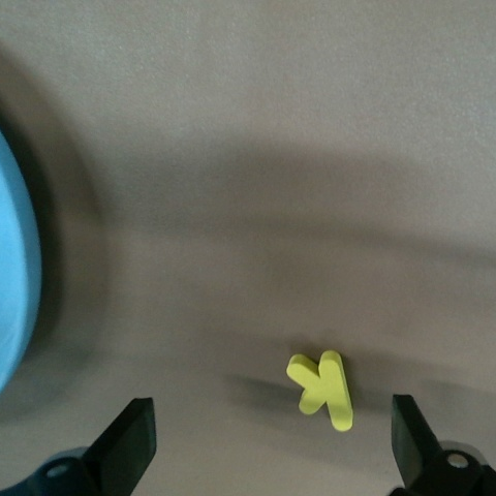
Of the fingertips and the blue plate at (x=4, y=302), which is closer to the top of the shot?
the blue plate at (x=4, y=302)
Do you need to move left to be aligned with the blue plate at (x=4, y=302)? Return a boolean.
true
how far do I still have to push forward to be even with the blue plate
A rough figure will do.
approximately 15 mm
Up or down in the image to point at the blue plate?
up
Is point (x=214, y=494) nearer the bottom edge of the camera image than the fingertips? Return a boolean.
true
